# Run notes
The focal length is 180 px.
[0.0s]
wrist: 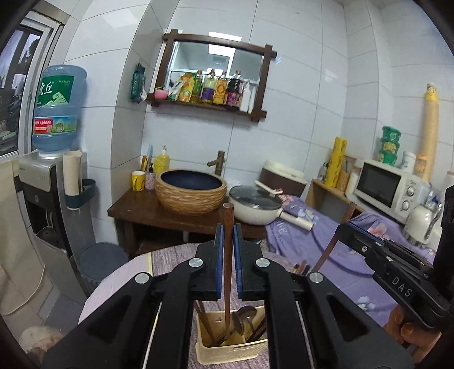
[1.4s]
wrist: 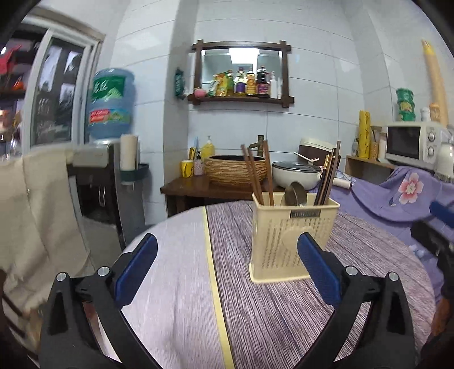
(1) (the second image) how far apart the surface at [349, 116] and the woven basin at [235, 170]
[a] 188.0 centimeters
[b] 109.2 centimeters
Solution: b
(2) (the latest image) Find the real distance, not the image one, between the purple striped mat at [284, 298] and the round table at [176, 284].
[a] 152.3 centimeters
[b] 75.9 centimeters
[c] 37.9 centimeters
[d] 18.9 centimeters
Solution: d
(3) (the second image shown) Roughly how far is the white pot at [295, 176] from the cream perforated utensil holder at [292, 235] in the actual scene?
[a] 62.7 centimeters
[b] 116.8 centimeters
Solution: a
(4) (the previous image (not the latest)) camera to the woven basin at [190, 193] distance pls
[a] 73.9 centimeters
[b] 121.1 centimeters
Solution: a
